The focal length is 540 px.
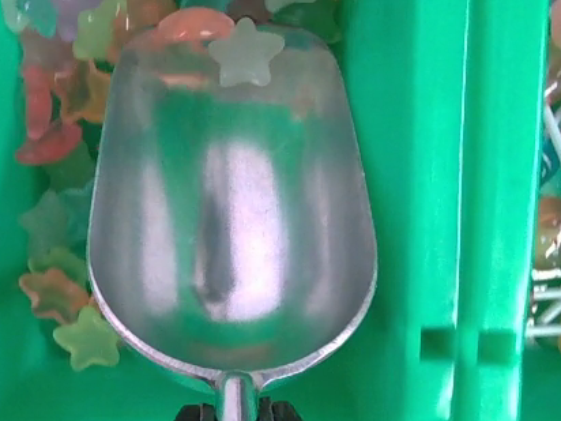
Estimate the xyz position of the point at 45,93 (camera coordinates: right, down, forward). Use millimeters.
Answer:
(-70, -35, 155)

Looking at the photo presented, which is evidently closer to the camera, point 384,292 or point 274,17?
point 384,292

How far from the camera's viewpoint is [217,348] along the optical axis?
0.10 m

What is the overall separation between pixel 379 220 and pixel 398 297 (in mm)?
17

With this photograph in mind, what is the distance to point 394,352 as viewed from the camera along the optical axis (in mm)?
107

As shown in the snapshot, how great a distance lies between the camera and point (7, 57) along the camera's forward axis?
5.88 inches

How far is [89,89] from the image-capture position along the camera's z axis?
15.6 centimetres

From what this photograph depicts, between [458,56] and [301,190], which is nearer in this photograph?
[458,56]

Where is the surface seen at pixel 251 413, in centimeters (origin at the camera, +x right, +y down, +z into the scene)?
(-0.5, 3.2, 8.1)

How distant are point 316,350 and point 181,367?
0.02 metres

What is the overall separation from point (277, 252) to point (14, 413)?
0.299 feet

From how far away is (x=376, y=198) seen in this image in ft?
0.38

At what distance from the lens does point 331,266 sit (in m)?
0.11

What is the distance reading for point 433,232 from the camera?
99 millimetres

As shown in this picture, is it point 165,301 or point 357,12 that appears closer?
point 165,301

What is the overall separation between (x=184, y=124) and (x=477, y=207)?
6.6cm

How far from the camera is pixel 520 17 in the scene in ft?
0.32

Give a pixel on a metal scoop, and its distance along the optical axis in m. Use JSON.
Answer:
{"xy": [230, 222], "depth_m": 0.114}
